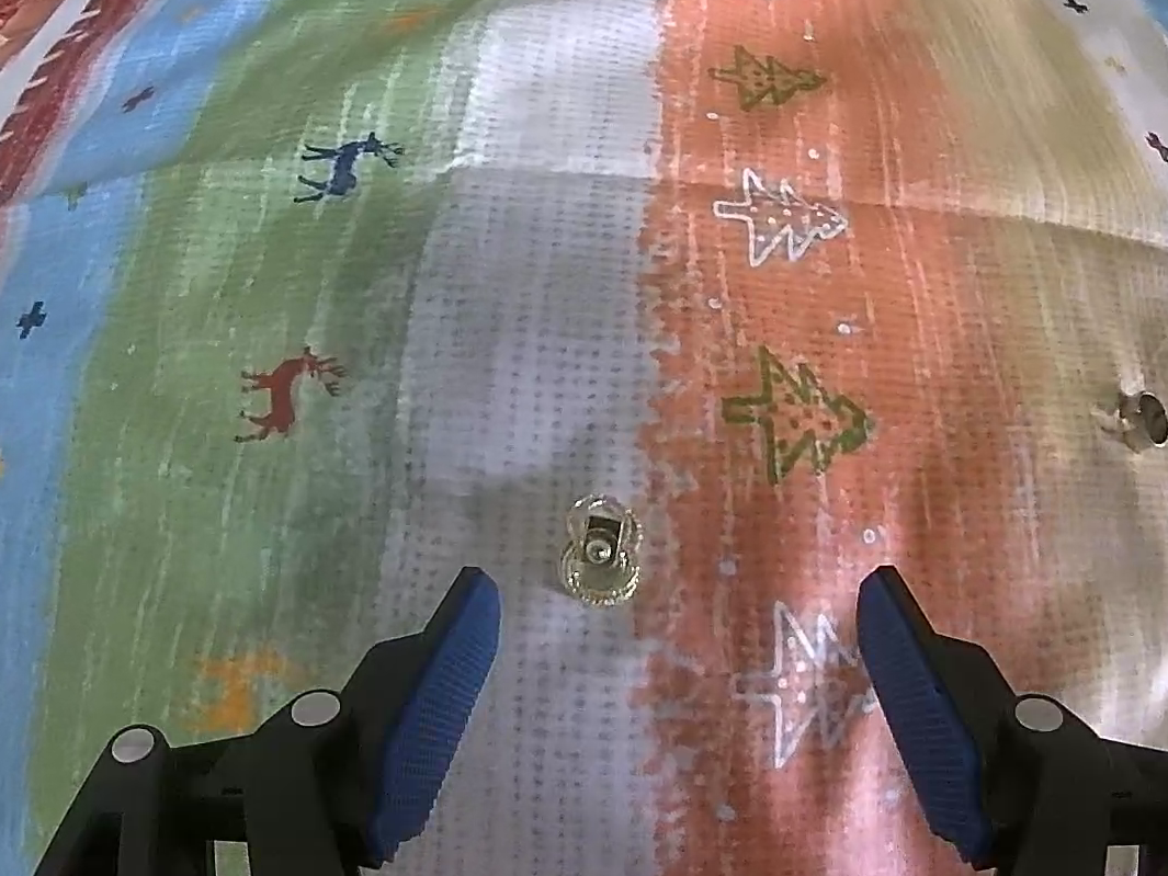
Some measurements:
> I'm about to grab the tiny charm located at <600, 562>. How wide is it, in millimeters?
18 millimeters
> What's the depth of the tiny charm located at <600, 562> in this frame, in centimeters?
15.6 centimeters
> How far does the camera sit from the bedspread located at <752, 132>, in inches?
8.4 inches
